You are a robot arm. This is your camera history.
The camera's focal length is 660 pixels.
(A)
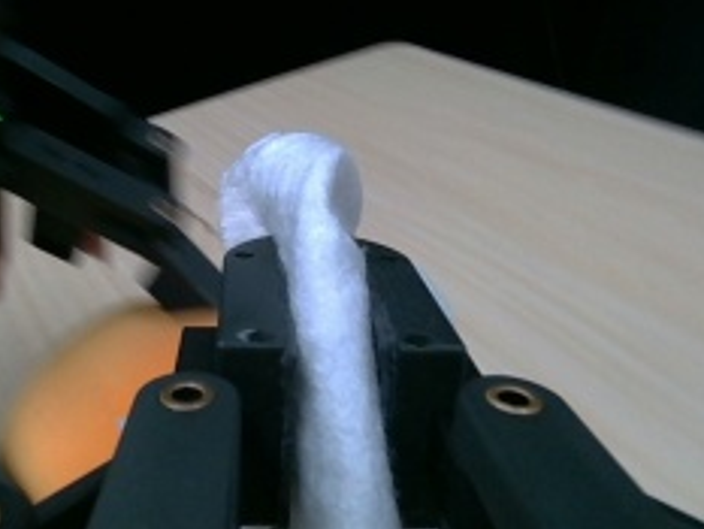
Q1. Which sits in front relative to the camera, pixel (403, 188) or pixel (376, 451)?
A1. pixel (376, 451)

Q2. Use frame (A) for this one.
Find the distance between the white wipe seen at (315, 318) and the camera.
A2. 88 millimetres

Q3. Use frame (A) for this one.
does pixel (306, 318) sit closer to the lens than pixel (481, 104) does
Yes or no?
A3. yes

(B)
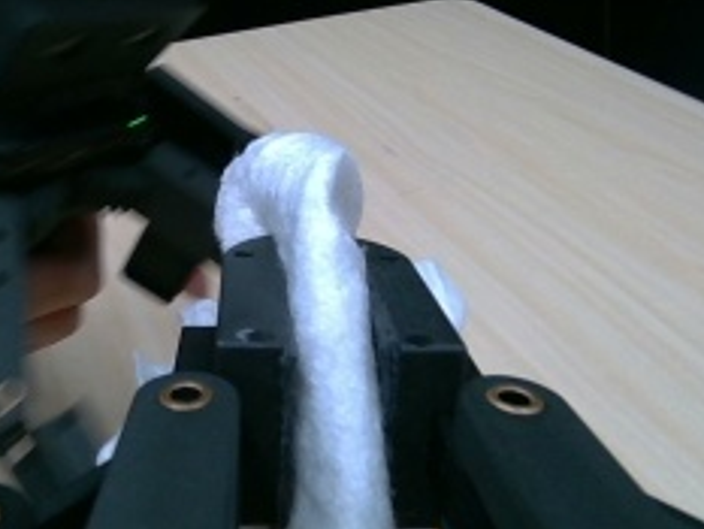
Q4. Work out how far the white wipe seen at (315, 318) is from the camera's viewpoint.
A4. 86 millimetres

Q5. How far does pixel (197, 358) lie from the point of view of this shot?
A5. 83 millimetres

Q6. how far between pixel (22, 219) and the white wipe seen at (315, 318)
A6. 84 millimetres

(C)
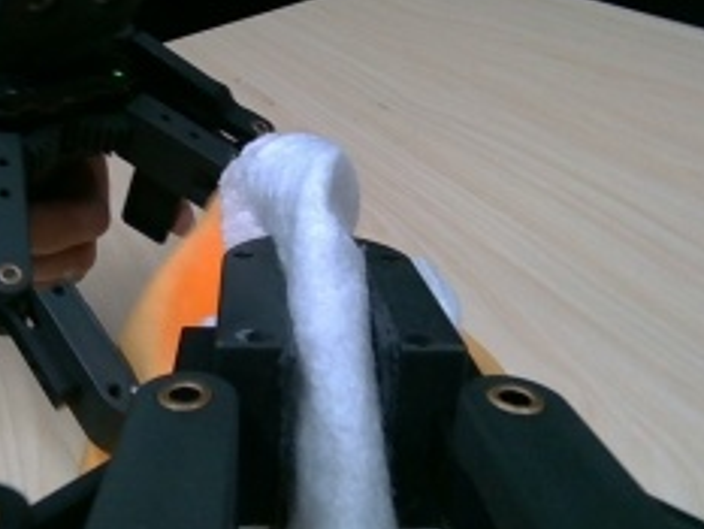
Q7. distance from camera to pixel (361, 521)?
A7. 75 millimetres

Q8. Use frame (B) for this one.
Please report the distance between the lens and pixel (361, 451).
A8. 78 millimetres

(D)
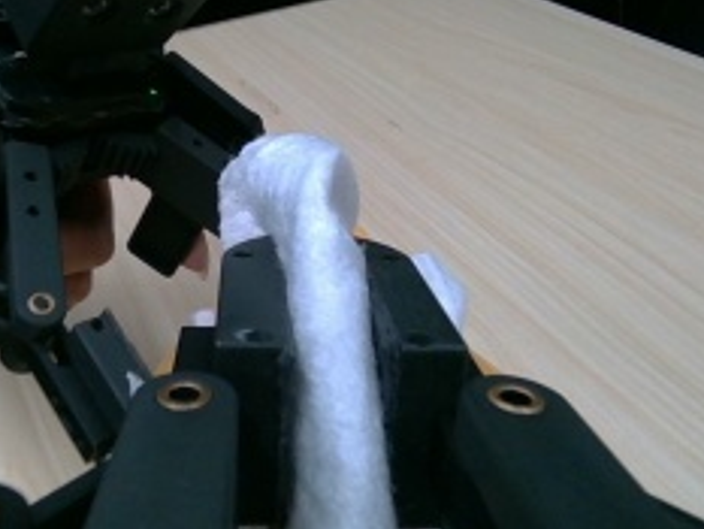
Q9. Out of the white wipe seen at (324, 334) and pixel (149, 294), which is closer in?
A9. the white wipe seen at (324, 334)

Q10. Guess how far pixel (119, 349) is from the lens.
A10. 124 millimetres

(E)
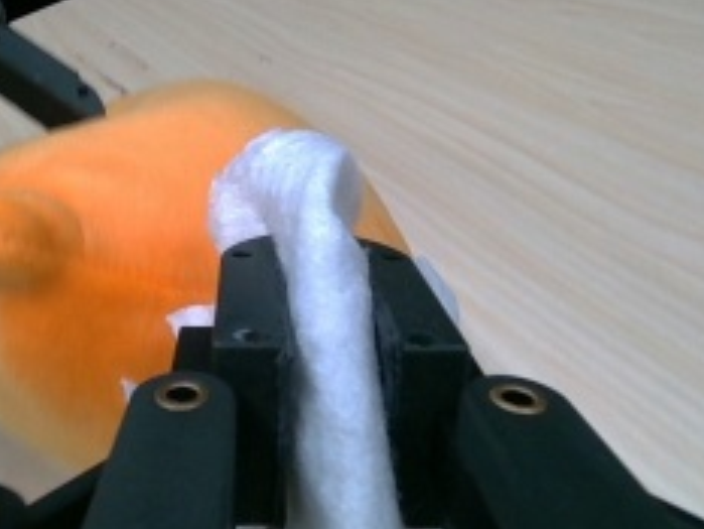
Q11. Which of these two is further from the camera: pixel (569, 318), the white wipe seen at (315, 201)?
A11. pixel (569, 318)

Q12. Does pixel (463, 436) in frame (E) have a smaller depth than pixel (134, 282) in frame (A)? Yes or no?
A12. yes

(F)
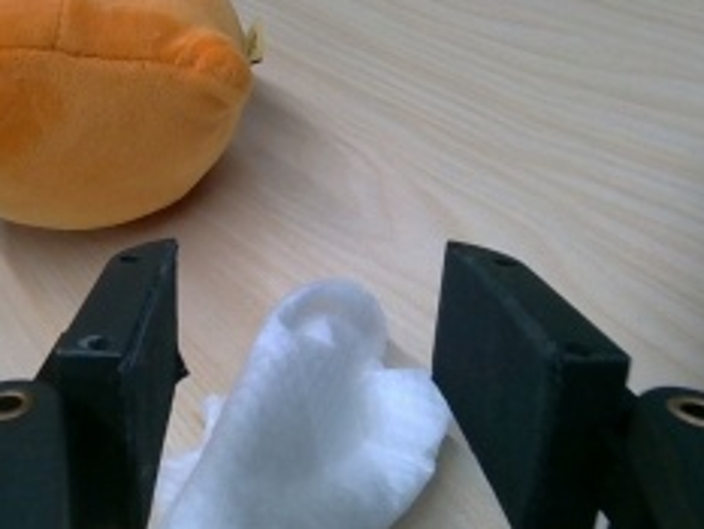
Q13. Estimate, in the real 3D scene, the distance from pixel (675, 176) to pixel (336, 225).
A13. 109 millimetres

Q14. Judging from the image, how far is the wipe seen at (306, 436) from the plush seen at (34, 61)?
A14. 117 millimetres

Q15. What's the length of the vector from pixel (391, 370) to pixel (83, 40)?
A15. 117 millimetres

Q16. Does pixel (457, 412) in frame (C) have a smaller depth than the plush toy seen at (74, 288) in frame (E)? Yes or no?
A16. yes

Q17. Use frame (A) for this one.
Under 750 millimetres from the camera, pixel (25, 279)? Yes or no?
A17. yes

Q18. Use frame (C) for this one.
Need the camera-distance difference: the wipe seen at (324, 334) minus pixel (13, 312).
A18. -52 millimetres

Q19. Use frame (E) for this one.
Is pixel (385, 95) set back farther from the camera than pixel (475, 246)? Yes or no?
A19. yes

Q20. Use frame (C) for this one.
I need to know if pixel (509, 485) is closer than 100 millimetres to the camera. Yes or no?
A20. yes

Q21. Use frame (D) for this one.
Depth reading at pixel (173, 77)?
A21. 184 millimetres

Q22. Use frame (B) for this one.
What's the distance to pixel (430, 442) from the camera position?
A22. 79 millimetres

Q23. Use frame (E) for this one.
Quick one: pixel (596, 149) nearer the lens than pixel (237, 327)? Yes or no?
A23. no

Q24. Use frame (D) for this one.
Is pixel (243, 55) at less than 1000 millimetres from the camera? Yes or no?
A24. yes

